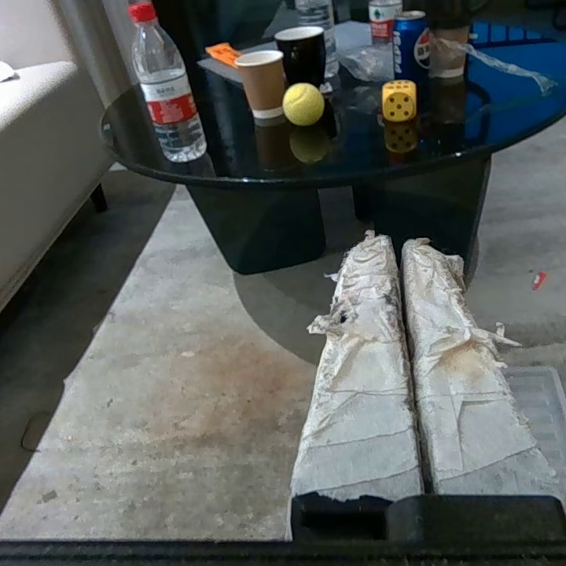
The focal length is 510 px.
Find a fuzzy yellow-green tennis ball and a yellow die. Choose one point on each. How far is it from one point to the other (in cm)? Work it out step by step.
Fuzzy yellow-green tennis ball: at (304, 99), depth ≈ 77.8 cm
Yellow die: at (398, 89), depth ≈ 76.8 cm
Difference in the image plane ≈ 14.4 cm
Depth difference = 77.8 - 76.8 = 1.0 cm
Straight-line distance = √(difference in the image plane² + depth difference²) = √(14.4² + 1.0²) = 14.4 cm
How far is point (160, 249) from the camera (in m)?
1.390
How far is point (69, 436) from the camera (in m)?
0.926
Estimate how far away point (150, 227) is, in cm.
148.9
